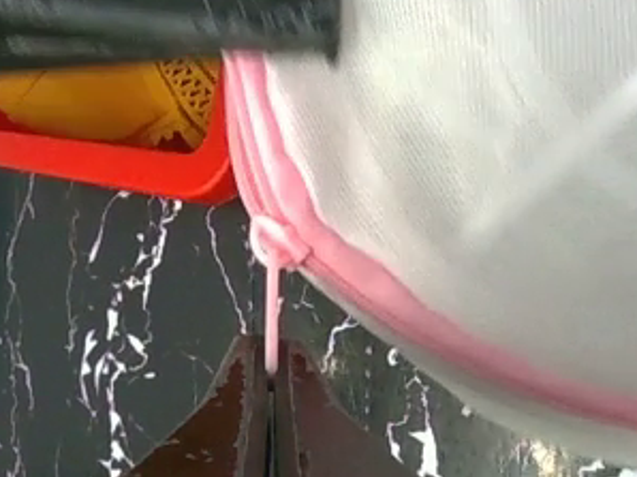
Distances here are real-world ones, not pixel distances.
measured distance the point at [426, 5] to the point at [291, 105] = 0.03 m
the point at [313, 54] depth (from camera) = 0.14 m
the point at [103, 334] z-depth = 0.39 m
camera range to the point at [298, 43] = 0.13 m
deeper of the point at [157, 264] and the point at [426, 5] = The point at [157, 264]
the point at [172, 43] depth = 0.14 m
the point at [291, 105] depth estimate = 0.14 m
